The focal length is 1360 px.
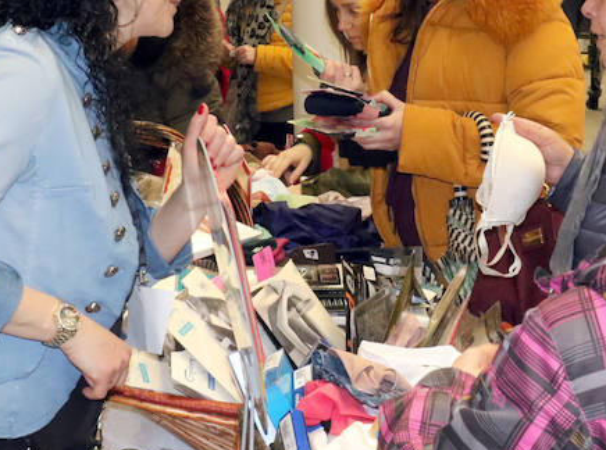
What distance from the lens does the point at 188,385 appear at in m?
1.98

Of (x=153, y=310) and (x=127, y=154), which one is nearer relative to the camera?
(x=127, y=154)

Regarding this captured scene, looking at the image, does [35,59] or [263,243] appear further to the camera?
[263,243]

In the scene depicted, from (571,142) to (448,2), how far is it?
1.25 feet

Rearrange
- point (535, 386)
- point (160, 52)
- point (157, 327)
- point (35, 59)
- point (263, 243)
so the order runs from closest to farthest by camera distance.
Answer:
point (535, 386)
point (35, 59)
point (157, 327)
point (263, 243)
point (160, 52)

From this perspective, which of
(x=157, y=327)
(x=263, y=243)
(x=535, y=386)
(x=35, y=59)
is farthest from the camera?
(x=263, y=243)

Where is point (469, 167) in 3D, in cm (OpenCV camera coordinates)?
(33, -11, 271)

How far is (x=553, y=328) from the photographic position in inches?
43.5

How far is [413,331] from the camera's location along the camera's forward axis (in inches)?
79.2

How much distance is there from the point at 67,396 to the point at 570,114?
4.15 ft

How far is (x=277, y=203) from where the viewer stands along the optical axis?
122 inches

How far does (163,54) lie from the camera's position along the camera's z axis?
4.04 meters

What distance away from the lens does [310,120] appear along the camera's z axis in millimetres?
2737

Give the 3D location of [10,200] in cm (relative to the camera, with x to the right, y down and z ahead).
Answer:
(-37, -3, 171)

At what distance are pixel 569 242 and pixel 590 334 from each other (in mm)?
917

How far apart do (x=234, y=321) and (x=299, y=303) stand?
46 centimetres

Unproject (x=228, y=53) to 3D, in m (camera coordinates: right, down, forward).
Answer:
(-0.25, -0.57, 4.55)

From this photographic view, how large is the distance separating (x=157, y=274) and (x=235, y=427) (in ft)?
1.06

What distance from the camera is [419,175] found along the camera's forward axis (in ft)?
9.43

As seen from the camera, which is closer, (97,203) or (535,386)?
(535,386)

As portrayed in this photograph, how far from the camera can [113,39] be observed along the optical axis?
5.94 feet

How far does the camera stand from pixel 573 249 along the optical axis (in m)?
1.99

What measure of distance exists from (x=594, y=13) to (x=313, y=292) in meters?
0.64
